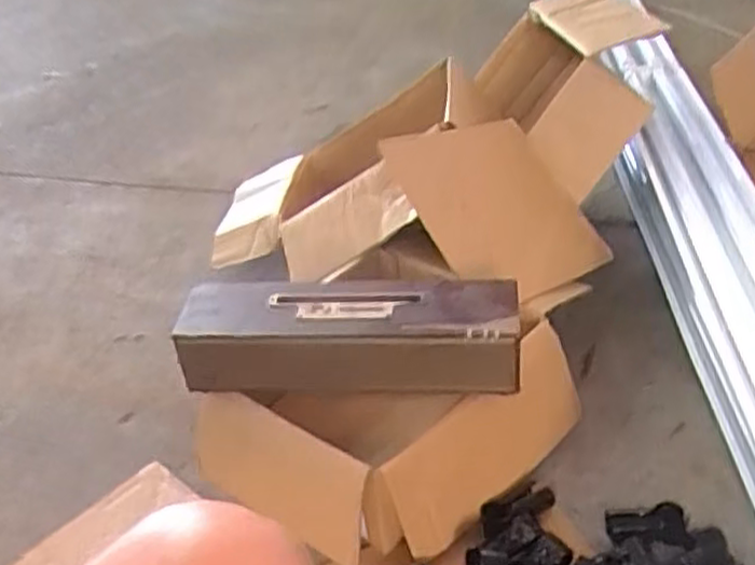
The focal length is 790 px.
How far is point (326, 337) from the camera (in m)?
0.841
